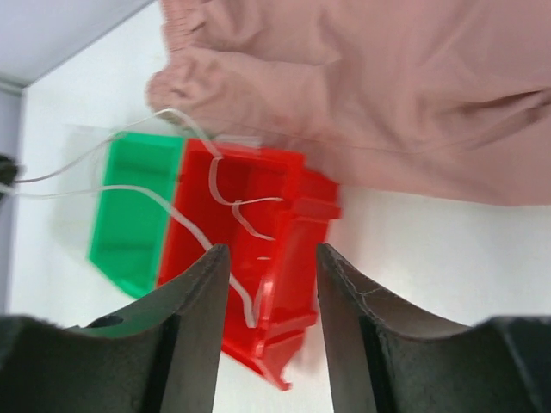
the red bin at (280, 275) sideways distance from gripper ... 0.5 centimetres right.
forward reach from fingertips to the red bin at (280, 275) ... 4.1 centimetres.
